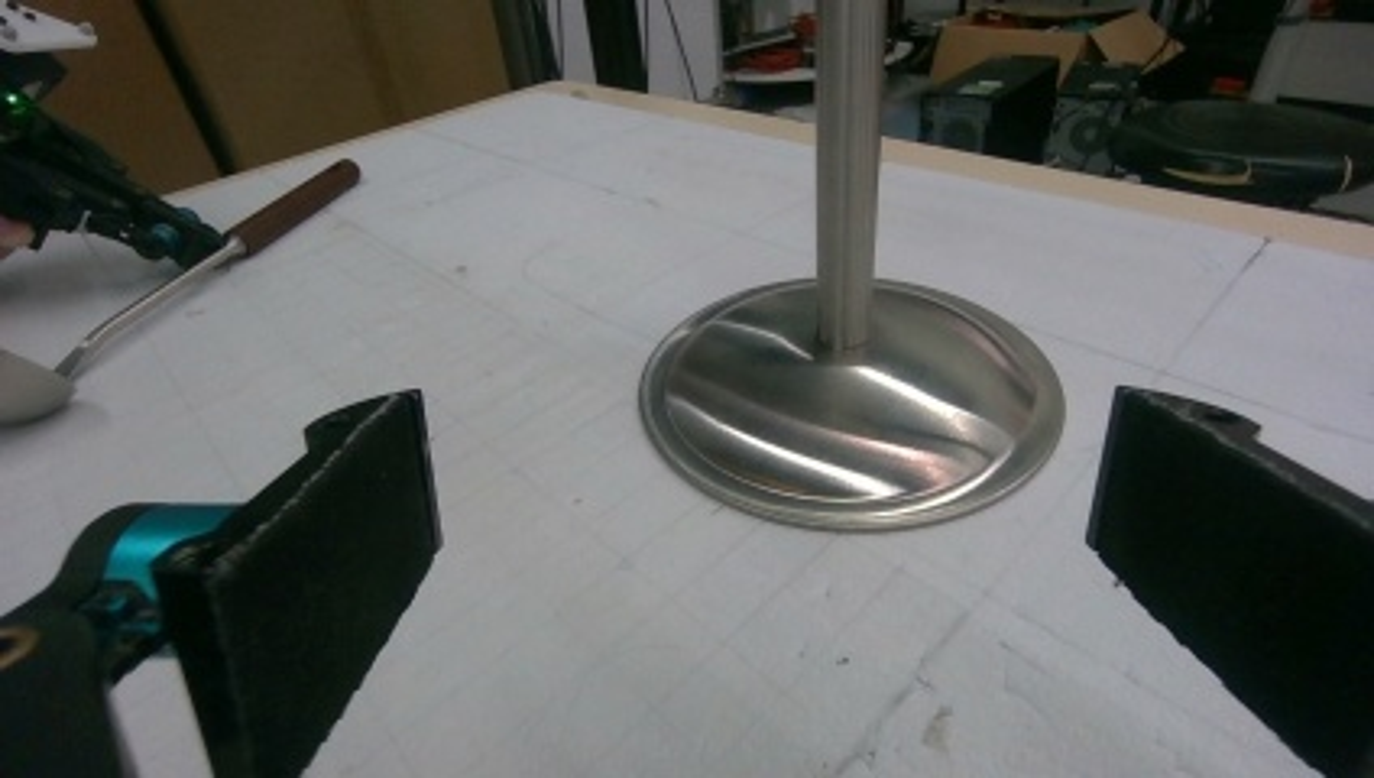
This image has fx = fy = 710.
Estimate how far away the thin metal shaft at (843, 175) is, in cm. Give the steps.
Physical size ≈ 1.8 cm
Endpoints: (818, 175), (876, 175)
Apparent size = 876 - 818 = 58 px
Depth = focal length · physical size / apparent size = 710 · 1.8 / 58 = 22.0 cm
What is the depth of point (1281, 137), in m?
0.944
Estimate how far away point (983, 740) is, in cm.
15.0
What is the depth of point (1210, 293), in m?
0.279
